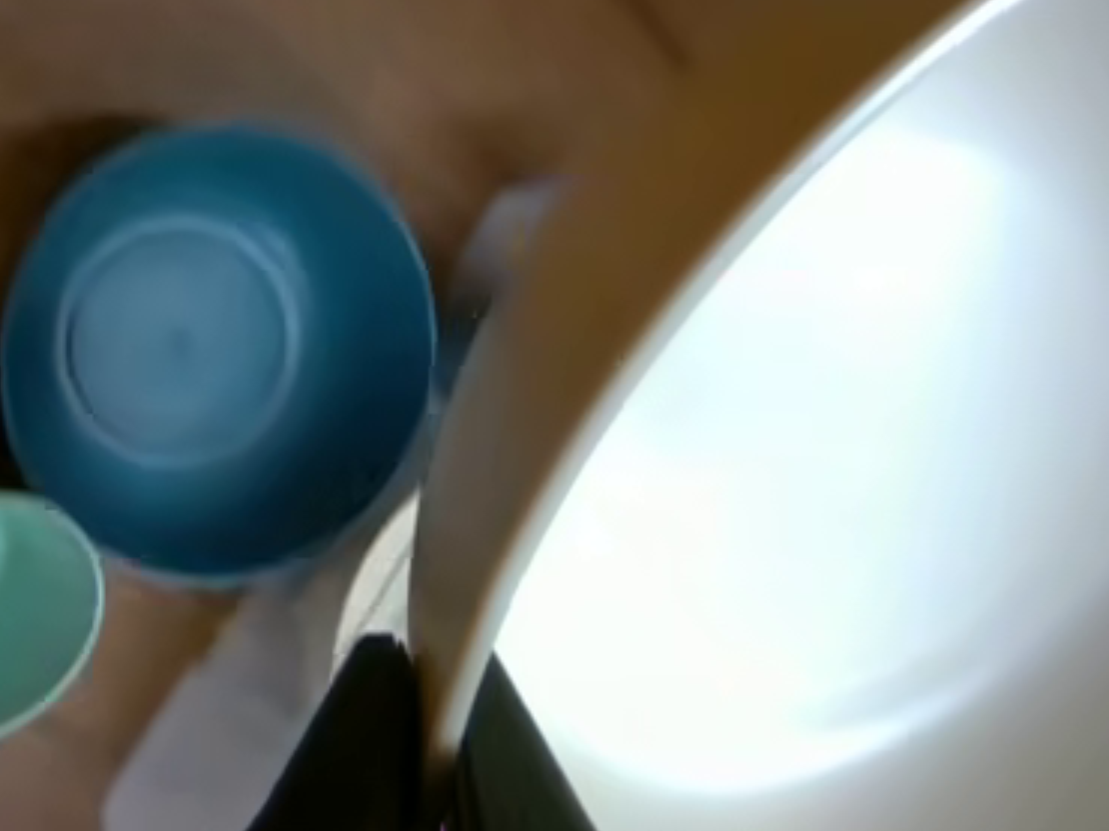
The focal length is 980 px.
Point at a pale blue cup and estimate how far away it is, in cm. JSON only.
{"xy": [220, 319], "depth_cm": 41.4}
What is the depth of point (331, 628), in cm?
45.3
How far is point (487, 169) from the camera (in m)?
0.491
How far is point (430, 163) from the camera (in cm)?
47.2
